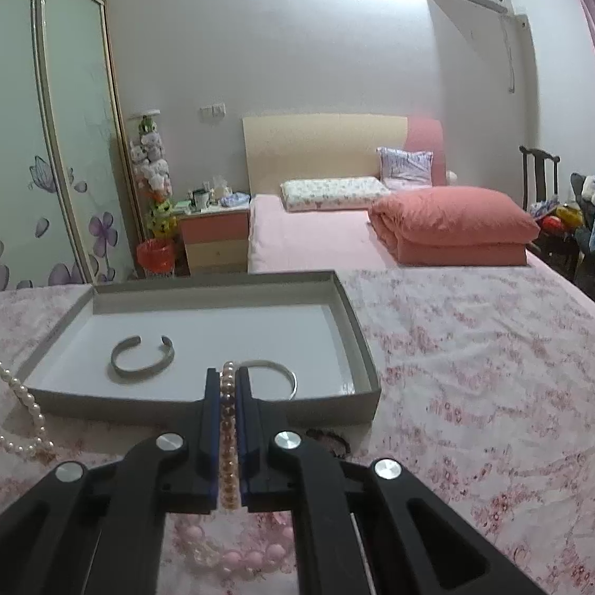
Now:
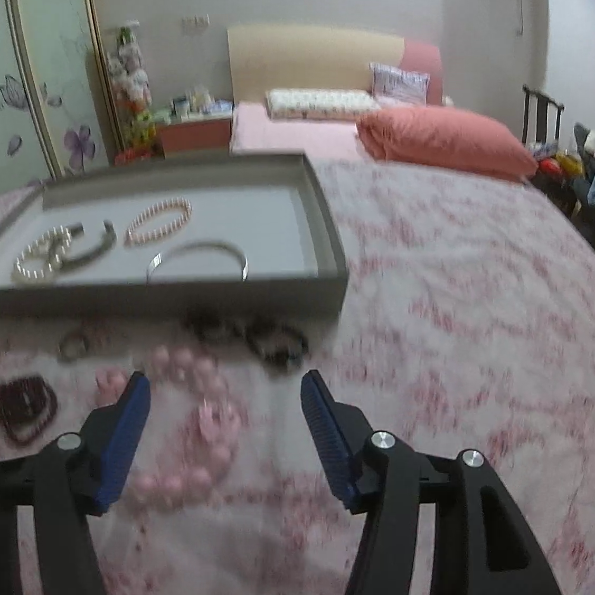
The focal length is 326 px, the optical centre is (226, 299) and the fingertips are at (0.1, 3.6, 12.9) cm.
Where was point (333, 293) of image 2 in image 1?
[367, 404]
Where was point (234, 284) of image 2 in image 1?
[288, 401]
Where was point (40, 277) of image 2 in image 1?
[108, 386]
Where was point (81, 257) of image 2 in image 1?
[145, 371]
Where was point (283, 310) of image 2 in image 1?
[327, 419]
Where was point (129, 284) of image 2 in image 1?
[198, 401]
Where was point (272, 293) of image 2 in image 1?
[318, 407]
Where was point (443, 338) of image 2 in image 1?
[455, 428]
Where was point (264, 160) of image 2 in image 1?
[297, 278]
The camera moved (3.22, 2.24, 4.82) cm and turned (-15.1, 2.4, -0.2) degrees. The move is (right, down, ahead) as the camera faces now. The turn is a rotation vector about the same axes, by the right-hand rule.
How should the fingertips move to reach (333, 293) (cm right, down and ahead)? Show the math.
Match in image 1: (367, 404)
Lens distortion: too large to triangulate
Depth by eye ≈ 17.7 cm
Right of the camera ≈ 6.0 cm
Down from the camera ≈ -0.3 cm
From the fingertips = (right, down, depth) - fingertips = (6.0, -0.3, 17.7) - (0.1, 3.6, 12.9) = (5.9, -3.9, 4.8) cm
If I closed now, would that point be between the fingertips? no
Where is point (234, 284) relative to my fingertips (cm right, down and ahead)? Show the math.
Match in image 1: (288, 401)
Lens distortion: too large to triangulate
Depth by eye ≈ 17.6 cm
Right of the camera = (x - centre x) · depth / focal length = (234 - 226) · 17.6 / 326 = 0.4 cm
Down from the camera = (y - centre y) · depth / focal length = (284 - 299) · 17.6 / 326 = -0.8 cm
From the fingertips = (right, down, depth) - fingertips = (0.4, -0.8, 17.6) - (0.1, 3.6, 12.9) = (0.3, -4.4, 4.7) cm
If I closed now, would that point be between the fingertips? no
